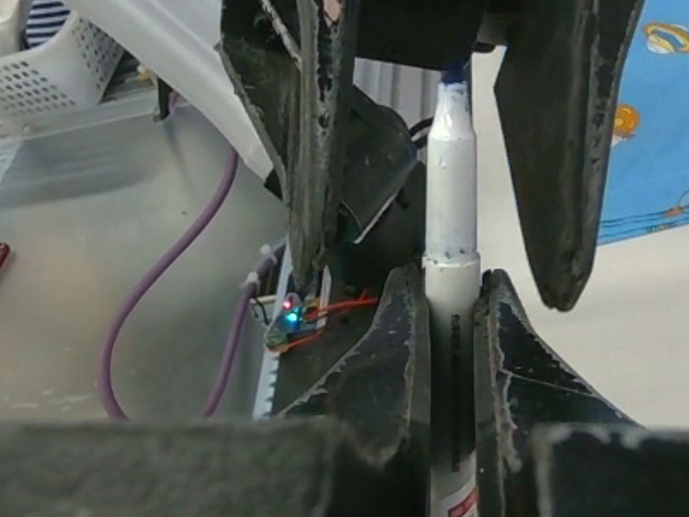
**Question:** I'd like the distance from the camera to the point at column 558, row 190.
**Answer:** ~4.9 inches

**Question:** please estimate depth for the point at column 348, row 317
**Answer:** ~20.8 inches

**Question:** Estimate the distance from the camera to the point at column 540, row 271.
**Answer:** ~5.1 inches

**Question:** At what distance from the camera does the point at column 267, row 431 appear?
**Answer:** ~1.5 inches

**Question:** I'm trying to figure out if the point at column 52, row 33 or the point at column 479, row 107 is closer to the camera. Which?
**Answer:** the point at column 479, row 107

